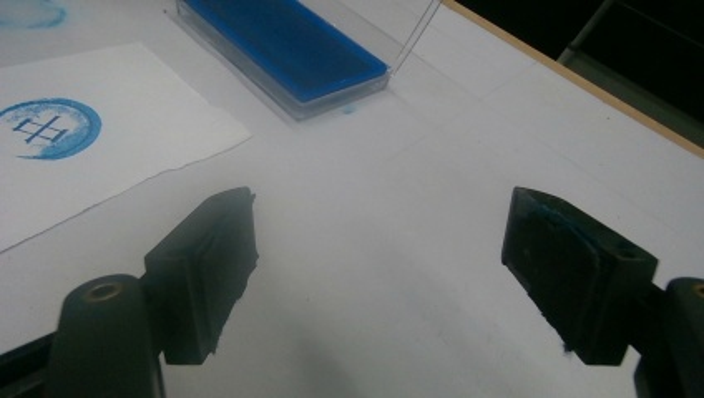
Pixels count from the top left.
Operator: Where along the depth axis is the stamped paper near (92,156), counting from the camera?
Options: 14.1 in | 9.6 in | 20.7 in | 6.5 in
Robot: 6.5 in
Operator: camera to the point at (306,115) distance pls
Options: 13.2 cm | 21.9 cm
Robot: 21.9 cm
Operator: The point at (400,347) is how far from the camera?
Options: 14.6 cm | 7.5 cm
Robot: 14.6 cm
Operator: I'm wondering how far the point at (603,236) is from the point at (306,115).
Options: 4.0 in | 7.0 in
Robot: 7.0 in
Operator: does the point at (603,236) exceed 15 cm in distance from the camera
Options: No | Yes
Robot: No
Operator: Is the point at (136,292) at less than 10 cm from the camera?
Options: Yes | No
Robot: Yes
